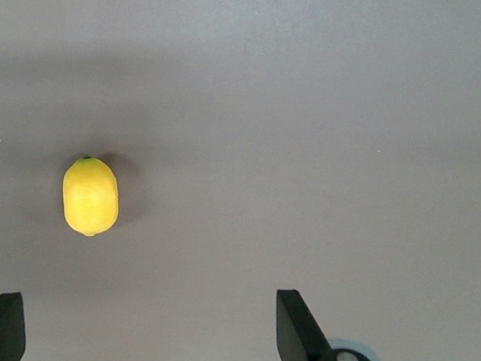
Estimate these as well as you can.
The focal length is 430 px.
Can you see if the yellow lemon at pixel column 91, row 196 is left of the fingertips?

yes

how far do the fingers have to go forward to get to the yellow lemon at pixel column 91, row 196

roughly 28.6 centimetres

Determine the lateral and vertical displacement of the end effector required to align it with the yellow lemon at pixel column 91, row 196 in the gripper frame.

7.8 centimetres to the left, 3.0 centimetres down

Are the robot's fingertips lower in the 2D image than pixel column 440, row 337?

no

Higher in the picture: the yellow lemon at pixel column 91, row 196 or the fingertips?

the yellow lemon at pixel column 91, row 196

